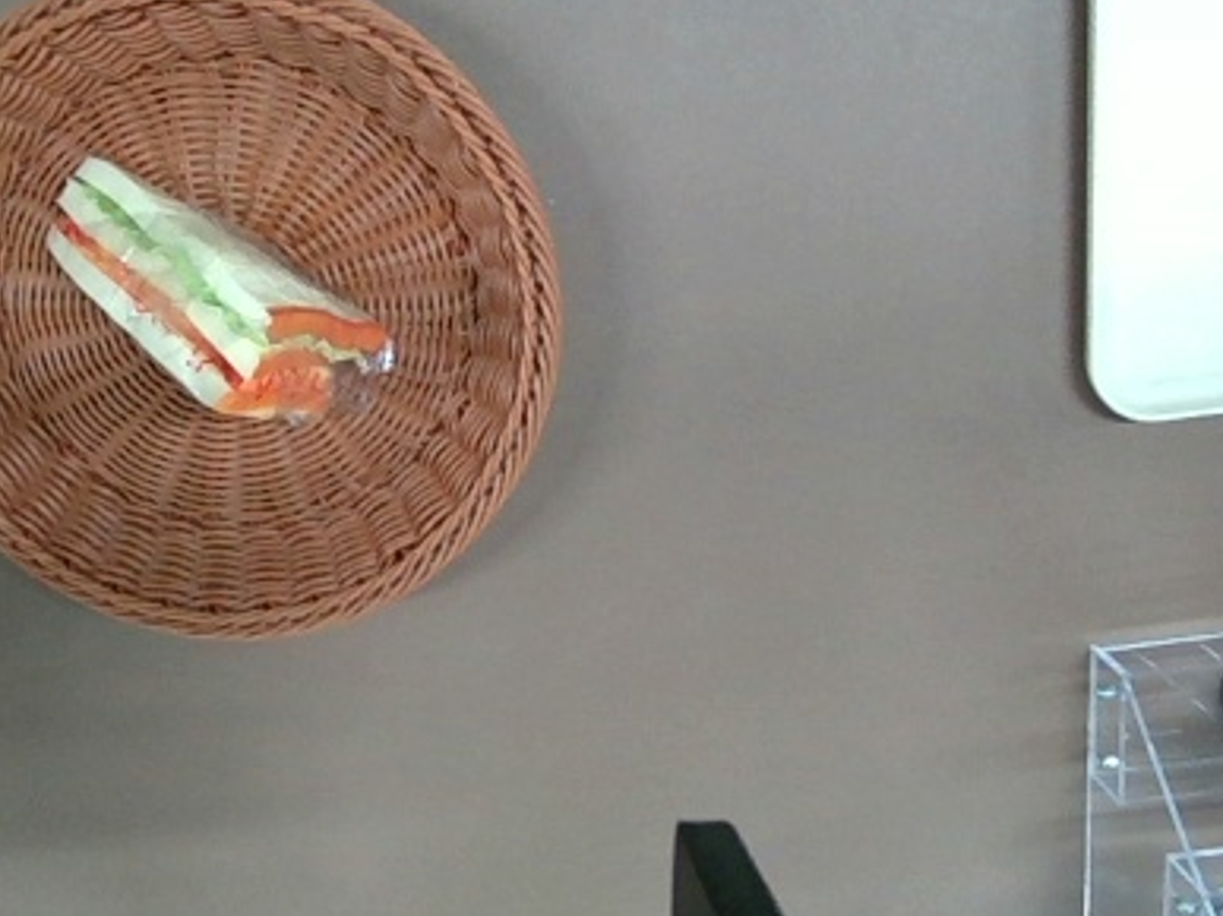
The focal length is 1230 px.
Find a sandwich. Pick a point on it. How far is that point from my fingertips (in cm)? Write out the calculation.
Where the fingertips would meet: at (397, 822), depth ≈ 16.3 cm
Sandwich: at (216, 292), depth ≈ 47.2 cm
Ahead = object depth − fingertip depth = 47.2 − 16.3 = 30.9 cm
Right of the fingertips ≈ -9.3 cm
Down from the fingertips ≈ -10.5 cm
Total distance = √(ahead² + right² + down²) = √(30.9² + (-9.3)² + (-10.5)²) = 33.9 cm
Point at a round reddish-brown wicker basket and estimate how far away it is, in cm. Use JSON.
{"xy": [415, 491], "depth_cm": 57.4}
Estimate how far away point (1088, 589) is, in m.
0.62
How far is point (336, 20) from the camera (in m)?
0.49
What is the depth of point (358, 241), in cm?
56.1
